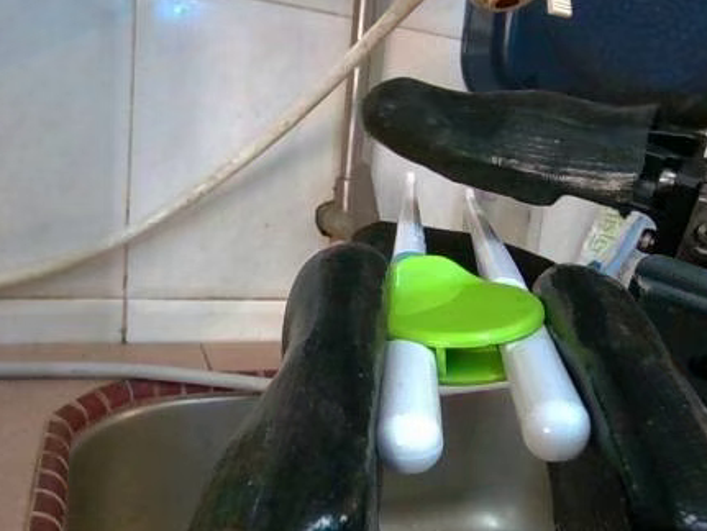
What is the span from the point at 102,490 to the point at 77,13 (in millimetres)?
319

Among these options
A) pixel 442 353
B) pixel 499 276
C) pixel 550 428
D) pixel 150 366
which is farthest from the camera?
pixel 150 366

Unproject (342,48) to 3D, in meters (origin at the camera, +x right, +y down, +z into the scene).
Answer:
(-0.009, -0.177, 0.544)

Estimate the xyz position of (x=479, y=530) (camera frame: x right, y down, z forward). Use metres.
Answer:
(0.110, 0.231, 0.565)

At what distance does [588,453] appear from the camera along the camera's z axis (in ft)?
0.226

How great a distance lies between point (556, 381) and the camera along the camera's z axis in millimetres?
75

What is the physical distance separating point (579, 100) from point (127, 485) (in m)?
0.395

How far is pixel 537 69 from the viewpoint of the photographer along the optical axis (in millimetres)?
553

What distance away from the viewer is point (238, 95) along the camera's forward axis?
20.63 inches

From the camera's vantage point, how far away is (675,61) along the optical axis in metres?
0.566

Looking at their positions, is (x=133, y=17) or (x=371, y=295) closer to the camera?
(x=371, y=295)

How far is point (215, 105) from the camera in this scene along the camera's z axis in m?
0.519

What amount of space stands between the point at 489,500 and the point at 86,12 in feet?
1.638

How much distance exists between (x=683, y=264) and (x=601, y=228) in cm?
52.1

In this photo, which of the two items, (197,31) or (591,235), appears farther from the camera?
(591,235)

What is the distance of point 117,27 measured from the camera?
0.486m

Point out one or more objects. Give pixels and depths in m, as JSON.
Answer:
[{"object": "green clip", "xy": [455, 305], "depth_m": 0.098}]

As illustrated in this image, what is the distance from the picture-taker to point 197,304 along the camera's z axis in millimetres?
547
